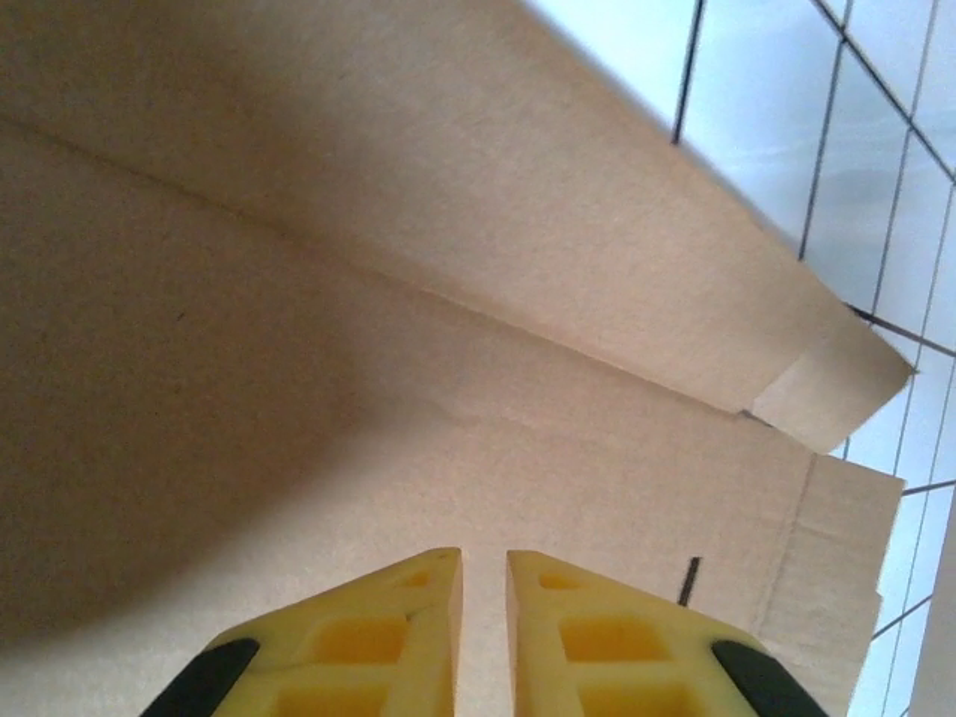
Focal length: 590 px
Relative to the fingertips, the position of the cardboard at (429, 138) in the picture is higher.
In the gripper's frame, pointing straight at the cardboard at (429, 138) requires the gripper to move up.
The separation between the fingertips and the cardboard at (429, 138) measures 8.2 centimeters.
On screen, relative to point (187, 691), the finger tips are higher.
